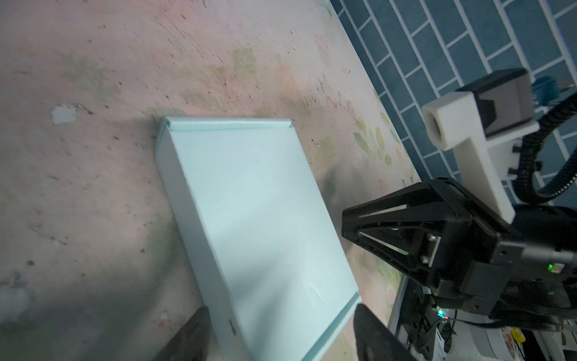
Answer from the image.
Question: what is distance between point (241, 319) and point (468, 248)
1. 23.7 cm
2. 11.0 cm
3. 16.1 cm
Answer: 3

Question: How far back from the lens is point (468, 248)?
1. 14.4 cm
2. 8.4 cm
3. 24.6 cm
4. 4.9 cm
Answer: 1

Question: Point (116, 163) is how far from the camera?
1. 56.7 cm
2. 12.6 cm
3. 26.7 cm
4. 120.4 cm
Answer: 2

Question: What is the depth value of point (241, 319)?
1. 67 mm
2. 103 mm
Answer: 2

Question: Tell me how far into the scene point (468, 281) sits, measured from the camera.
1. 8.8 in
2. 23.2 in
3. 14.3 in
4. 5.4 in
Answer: 4

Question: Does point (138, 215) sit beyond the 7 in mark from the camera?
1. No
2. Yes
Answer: 1

